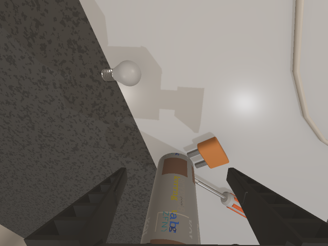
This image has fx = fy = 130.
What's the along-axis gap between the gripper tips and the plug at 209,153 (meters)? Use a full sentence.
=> The forward offset of the plug at 209,153 from the gripper's fingertips along the approach axis is 0.038m.
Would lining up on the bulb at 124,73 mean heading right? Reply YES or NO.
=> NO
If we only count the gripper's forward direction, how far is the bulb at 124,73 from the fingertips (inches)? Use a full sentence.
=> Moving straight along its axis, the tool tip reaches the level of the bulb at 124,73 after 1.0in.
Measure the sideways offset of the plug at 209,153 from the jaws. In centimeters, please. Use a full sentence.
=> The lateral move that lines the hand up with the plug at 209,153 is 4.4cm right.
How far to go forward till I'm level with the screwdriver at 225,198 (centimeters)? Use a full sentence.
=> The fingertips would come level with the screwdriver at 225,198 after a forward move of 5.3cm.
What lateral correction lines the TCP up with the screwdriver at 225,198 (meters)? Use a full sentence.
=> The sideways correction needed to align the end effector with the screwdriver at 225,198 is 0.082m right.
